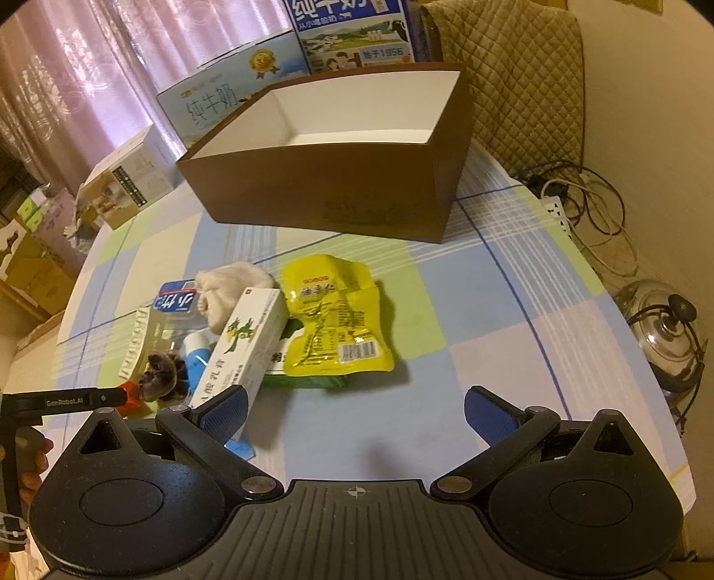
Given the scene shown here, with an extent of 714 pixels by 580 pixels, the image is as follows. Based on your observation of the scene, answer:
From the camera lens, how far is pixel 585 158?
0.717m

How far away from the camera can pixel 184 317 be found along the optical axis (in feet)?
1.110

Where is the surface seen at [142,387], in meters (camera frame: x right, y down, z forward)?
(-0.218, 0.080, 0.283)

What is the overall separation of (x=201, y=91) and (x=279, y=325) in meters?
0.491

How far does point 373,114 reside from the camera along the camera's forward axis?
0.472m

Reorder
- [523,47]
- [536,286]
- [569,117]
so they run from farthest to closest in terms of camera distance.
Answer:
[569,117], [523,47], [536,286]

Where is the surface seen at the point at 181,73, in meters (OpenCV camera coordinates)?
(-0.787, -1.054, 1.068)

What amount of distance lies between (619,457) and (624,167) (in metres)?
0.890

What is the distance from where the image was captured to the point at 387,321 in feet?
0.971

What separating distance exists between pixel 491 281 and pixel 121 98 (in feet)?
5.676

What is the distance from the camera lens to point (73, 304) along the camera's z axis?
1.586ft

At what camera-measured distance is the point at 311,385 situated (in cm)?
27.0

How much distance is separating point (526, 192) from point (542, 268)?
0.121 metres

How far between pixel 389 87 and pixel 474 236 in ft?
0.921

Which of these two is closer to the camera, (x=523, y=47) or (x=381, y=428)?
(x=381, y=428)

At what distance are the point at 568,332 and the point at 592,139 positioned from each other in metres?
0.783

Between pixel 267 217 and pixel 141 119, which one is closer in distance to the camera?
pixel 267 217

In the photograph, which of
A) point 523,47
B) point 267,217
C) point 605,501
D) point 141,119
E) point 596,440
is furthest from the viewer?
point 141,119

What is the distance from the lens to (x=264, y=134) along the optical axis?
509mm

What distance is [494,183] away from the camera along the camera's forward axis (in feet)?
1.197

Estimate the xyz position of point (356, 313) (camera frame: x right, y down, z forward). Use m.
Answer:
(0.000, 0.004, 0.265)

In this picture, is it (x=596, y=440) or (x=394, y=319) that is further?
(x=394, y=319)

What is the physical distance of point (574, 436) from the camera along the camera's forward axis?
7.3 centimetres
